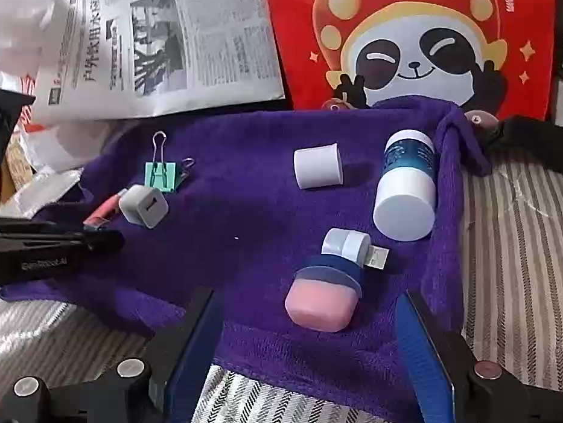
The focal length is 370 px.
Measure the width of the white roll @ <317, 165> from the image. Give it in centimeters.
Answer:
Roughly 3.3 centimeters.
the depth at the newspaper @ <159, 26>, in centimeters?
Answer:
Roughly 31.8 centimeters.
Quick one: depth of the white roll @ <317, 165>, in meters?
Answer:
Roughly 0.258 meters.
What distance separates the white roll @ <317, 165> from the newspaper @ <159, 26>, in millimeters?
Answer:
Roughly 222 millimeters.
